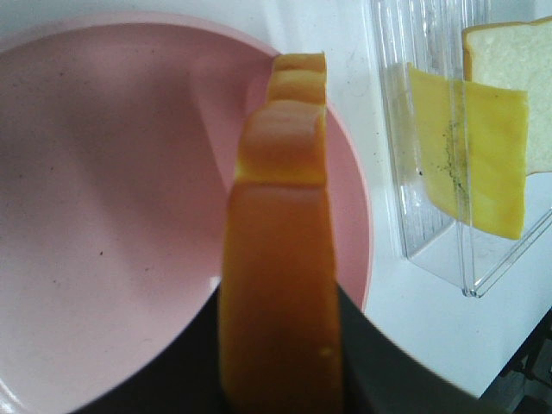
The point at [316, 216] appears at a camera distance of 7.2 cm.
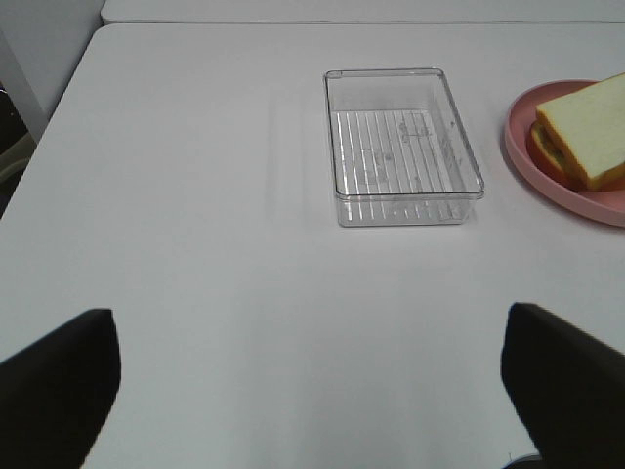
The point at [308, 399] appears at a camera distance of 35.4 cm.
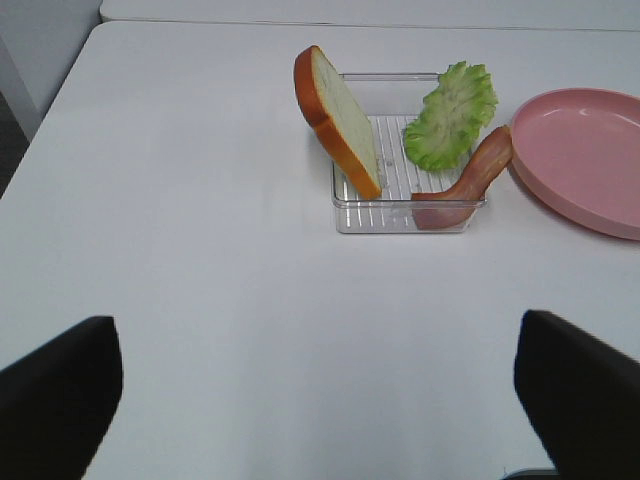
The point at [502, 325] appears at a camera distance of 40.2 cm.
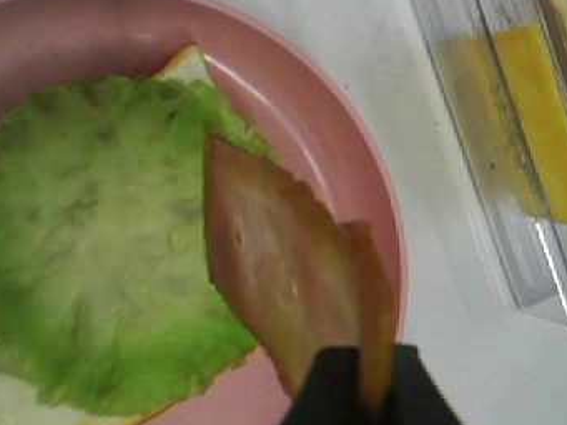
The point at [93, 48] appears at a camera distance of 30.9 cm.
